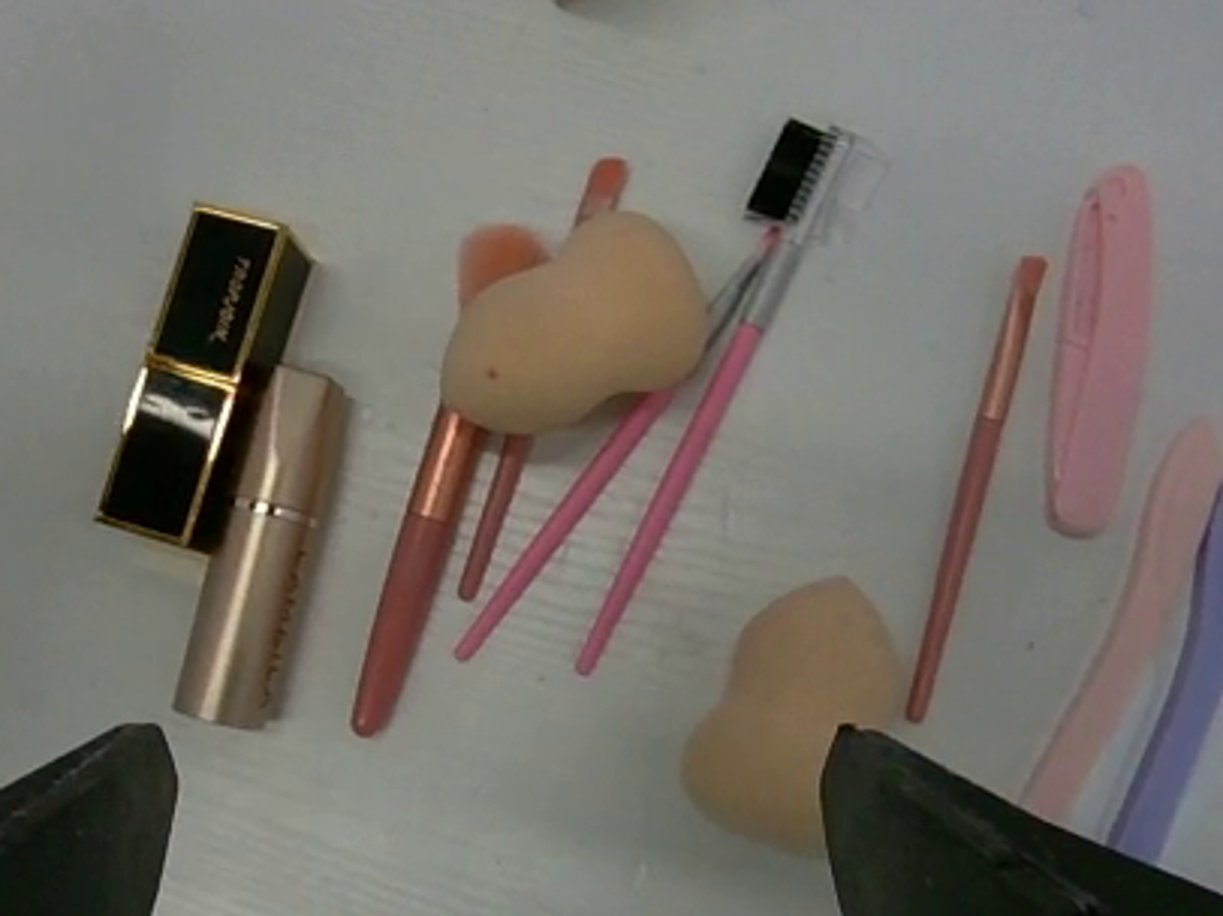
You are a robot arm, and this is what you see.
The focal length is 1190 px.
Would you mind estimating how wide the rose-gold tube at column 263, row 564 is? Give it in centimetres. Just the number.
1.9
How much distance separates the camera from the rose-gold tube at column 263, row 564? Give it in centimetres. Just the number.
25.4
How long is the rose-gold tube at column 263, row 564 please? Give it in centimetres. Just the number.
7.7
